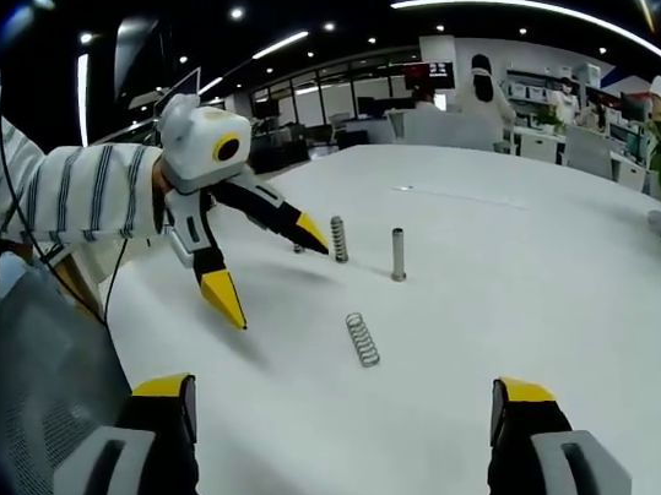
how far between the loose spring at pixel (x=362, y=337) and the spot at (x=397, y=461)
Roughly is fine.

110mm

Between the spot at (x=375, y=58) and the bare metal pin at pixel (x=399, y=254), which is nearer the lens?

the bare metal pin at pixel (x=399, y=254)

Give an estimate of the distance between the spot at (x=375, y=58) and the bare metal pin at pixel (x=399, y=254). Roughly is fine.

5962mm

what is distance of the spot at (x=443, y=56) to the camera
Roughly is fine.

3763mm

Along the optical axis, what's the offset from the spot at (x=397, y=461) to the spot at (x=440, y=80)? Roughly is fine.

2443mm

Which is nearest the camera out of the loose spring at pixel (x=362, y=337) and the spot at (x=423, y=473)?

the spot at (x=423, y=473)

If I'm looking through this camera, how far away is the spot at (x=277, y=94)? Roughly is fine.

5348mm

